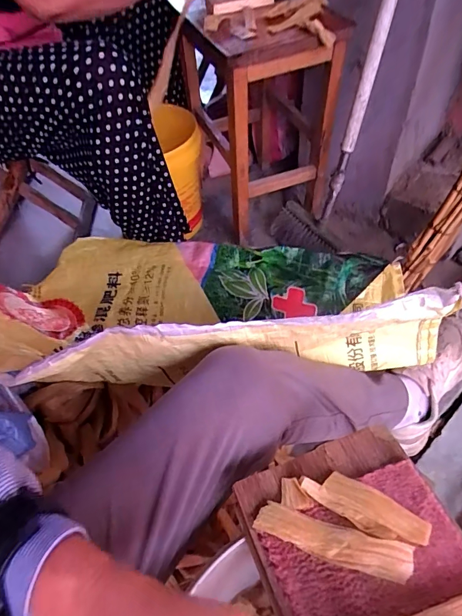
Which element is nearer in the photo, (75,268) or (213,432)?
(213,432)

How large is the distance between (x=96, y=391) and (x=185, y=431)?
0.353m

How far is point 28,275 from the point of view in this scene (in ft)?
3.679

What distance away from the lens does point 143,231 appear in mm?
825

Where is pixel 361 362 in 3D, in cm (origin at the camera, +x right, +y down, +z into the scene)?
(17.7, 7.6, 55.7)

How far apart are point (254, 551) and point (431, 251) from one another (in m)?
0.629

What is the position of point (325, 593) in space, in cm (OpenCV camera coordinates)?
(7.1, 21.5, 29.3)

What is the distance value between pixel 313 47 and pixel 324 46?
0.018 metres

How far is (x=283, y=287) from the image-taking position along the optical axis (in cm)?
73.5

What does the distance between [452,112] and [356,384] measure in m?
0.824

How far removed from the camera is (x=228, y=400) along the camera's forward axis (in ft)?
1.246

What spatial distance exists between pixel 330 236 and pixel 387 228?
0.568 feet

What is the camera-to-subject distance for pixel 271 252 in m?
0.757

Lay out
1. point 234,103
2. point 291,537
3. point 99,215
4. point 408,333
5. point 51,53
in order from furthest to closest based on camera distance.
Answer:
point 99,215 → point 234,103 → point 51,53 → point 408,333 → point 291,537

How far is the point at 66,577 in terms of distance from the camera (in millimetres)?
190

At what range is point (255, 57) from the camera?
714 mm

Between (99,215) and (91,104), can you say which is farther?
(99,215)

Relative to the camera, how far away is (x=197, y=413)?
0.371 metres

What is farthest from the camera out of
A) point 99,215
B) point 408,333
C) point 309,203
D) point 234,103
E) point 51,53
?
point 99,215

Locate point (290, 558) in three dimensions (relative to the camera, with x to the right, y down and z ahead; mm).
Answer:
(46, 198, 309)

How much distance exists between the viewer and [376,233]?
103.5 cm

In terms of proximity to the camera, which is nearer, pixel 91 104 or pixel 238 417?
pixel 238 417

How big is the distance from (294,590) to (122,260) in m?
0.641
